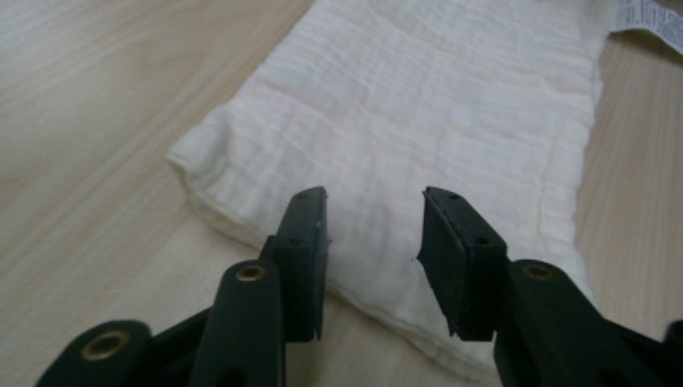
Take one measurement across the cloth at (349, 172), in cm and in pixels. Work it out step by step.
Physical span ≈ 16.0 cm
Endpoints: (168, 155), (575, 194)
Apparent span = √((575 − 168)² + (194 − 155)²) = 409 px
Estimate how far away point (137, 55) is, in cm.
14.6
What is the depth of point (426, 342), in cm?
11.2
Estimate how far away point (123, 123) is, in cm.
13.0
